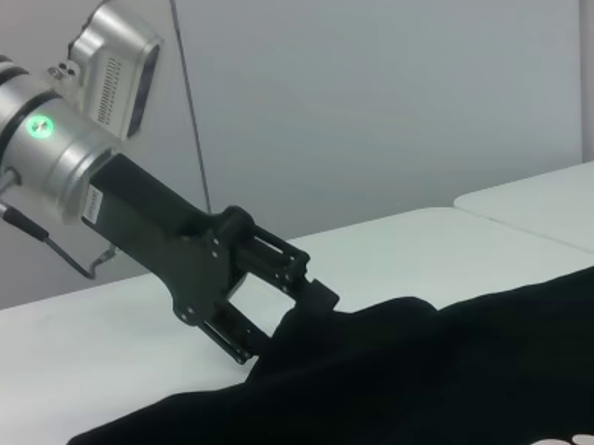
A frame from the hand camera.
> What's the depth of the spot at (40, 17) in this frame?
740mm.
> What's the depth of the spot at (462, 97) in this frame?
898mm.
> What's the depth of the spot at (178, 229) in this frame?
517mm.
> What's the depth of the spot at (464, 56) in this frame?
888mm.
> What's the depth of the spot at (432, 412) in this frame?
456mm.
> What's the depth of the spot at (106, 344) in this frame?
635mm.
